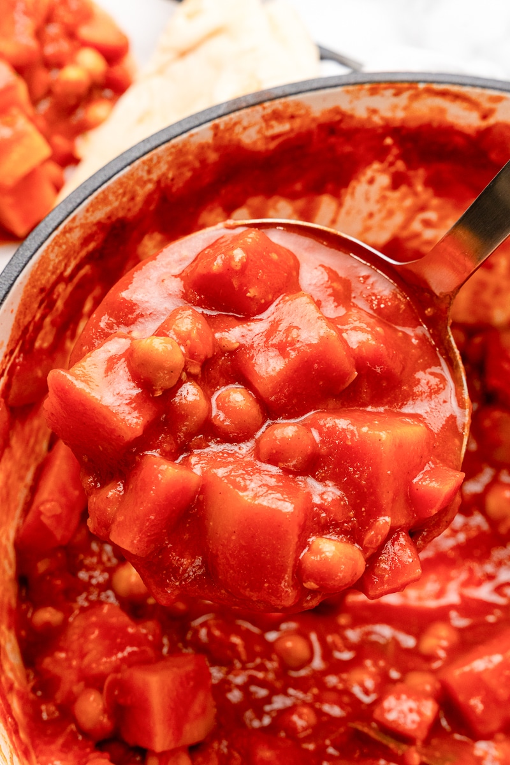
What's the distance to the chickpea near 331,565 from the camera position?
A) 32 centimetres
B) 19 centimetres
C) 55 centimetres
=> B
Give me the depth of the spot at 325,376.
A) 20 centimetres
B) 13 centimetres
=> A
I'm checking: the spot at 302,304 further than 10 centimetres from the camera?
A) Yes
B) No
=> A
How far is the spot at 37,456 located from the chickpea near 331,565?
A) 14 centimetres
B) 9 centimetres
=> B
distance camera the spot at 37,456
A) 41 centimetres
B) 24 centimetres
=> B
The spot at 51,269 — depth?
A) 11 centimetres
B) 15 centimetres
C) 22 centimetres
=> C
